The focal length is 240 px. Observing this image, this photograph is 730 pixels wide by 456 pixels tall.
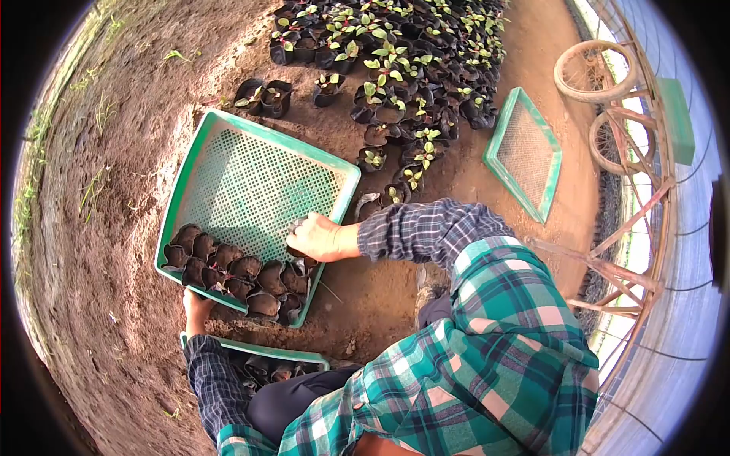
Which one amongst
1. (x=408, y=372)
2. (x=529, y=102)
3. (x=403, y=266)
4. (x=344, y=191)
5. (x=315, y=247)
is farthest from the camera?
(x=529, y=102)

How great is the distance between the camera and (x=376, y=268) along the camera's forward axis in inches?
25.11

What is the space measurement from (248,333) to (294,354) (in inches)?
6.07

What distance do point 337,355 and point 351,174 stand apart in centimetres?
52.1

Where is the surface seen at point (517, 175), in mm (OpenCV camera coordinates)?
(607, -241, 797)

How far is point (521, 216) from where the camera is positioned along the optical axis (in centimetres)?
88.0

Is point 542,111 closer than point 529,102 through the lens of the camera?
No

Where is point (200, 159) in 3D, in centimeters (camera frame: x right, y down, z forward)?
(-42.7, -19.0, 45.9)

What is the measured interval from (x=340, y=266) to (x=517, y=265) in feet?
1.51

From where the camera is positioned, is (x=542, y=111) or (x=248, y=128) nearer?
(x=248, y=128)

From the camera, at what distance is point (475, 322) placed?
177mm

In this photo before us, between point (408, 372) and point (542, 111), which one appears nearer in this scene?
point (408, 372)

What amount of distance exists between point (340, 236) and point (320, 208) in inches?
6.72

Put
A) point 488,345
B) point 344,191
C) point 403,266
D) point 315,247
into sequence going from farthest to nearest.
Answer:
point 403,266, point 344,191, point 315,247, point 488,345

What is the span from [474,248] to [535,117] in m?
1.03

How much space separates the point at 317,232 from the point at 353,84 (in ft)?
1.46

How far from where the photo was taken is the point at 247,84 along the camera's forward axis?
1.363 feet

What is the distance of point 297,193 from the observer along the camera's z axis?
0.55 meters

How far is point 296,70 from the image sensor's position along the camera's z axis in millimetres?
502

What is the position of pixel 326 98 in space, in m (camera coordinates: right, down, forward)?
(-0.102, -0.326, 0.489)

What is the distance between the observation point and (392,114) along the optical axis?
1.829ft

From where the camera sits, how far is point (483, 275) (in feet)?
0.73

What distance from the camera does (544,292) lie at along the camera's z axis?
0.528 ft
